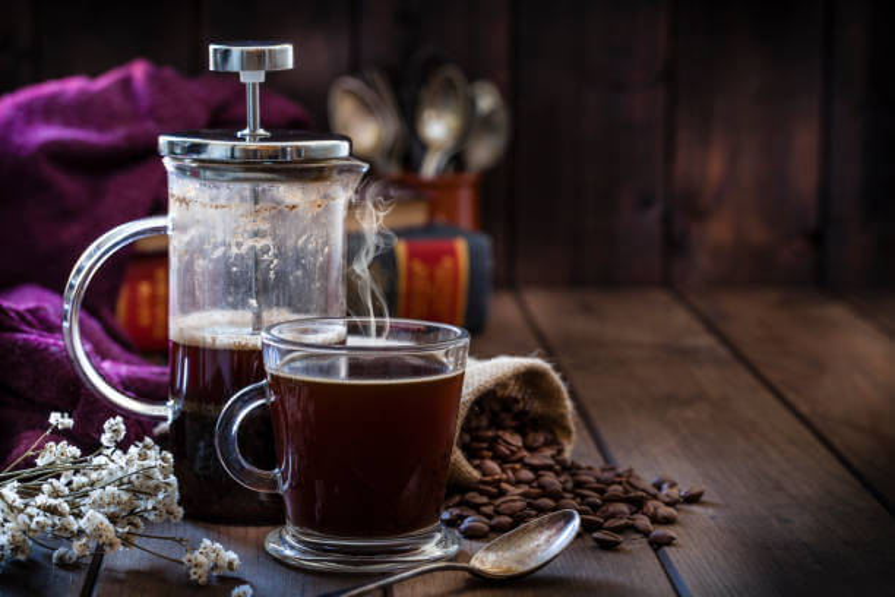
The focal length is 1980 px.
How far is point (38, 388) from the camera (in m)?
0.968
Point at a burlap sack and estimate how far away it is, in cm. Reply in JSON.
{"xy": [518, 387], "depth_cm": 97.1}
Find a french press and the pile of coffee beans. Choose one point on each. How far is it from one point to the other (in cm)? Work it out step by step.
French press: at (230, 275), depth ≈ 88.0 cm
Pile of coffee beans: at (553, 483), depth ≈ 90.3 cm
Offset in the image plane ≈ 17.3 cm
Depth offset = 90.3 - 88.0 = 2.3 cm
Straight-line distance = √(offset in the image plane² + depth offset²) = √(17.3² + 2.3²) = 17.5 cm
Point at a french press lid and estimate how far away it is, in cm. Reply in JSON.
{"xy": [253, 130], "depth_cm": 86.3}
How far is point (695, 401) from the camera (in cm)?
113.2
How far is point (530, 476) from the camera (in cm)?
91.7
